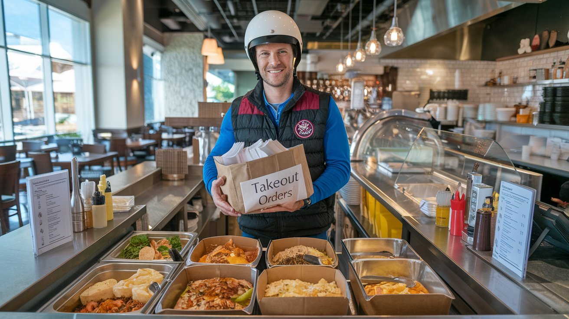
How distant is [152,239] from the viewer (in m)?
1.98

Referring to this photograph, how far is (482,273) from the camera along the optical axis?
135 cm

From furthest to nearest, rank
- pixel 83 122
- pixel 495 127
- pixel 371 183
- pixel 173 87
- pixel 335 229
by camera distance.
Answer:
pixel 173 87, pixel 83 122, pixel 495 127, pixel 335 229, pixel 371 183

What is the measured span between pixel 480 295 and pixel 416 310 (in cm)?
29

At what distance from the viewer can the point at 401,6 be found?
403 inches

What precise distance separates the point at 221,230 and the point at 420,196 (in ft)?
8.04

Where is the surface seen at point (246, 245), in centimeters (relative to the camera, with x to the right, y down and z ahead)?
(-16, 38, 165)

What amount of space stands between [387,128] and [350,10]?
20.9 ft

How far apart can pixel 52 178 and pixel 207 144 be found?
114 inches

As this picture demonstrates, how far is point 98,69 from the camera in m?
9.91

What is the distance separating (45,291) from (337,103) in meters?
10.4

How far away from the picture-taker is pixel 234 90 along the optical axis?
2519 centimetres

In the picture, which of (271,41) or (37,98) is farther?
(37,98)

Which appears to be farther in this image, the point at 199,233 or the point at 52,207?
the point at 199,233

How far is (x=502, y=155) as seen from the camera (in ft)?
6.82

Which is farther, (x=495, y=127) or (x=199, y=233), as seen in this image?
(x=495, y=127)

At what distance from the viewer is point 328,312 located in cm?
110

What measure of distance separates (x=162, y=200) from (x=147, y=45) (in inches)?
470

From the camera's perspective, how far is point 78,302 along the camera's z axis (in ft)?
4.47

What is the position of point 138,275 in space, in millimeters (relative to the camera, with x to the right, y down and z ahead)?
(-569, 451, 1468)

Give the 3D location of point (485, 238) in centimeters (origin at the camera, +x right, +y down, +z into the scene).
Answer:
(81, 32, 152)

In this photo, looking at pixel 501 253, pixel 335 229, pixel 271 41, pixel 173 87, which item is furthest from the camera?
pixel 173 87

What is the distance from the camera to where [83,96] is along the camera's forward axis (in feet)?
32.2
